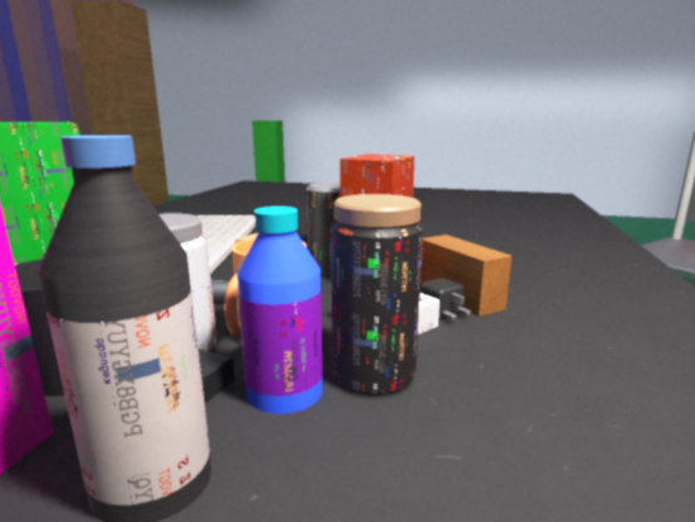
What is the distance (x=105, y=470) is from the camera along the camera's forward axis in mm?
247

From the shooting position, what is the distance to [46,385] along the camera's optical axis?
376 millimetres

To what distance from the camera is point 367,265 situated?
0.342m

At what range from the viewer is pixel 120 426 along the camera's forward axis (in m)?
0.239

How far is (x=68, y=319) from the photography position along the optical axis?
0.224 metres

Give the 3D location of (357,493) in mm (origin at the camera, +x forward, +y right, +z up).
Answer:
(278, 6, -138)

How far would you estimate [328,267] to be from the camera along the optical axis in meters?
0.654

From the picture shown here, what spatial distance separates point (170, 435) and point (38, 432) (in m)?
0.135

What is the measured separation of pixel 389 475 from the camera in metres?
0.291

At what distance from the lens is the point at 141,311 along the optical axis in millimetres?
228

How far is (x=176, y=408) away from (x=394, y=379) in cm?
17.4

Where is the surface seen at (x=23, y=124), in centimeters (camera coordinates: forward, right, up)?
(58.7, -38.6, 16.2)

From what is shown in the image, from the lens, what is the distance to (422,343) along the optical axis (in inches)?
18.26

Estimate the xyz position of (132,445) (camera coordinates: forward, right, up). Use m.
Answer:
(0.243, -0.109, -0.094)
